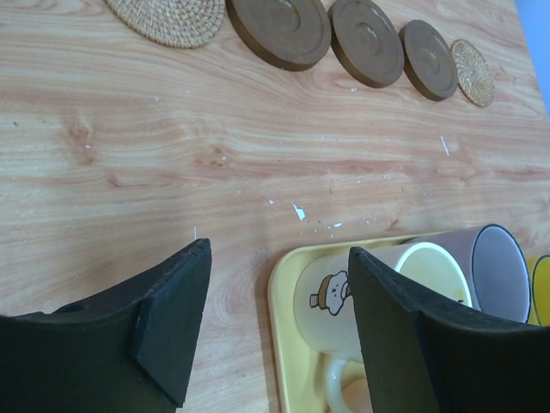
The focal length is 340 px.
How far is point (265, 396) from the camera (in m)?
0.235
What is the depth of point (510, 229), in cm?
46.8
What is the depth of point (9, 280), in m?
0.176
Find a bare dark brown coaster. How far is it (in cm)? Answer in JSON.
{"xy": [430, 68], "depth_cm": 43.3}
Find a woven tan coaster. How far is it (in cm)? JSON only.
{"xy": [476, 83], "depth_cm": 49.5}
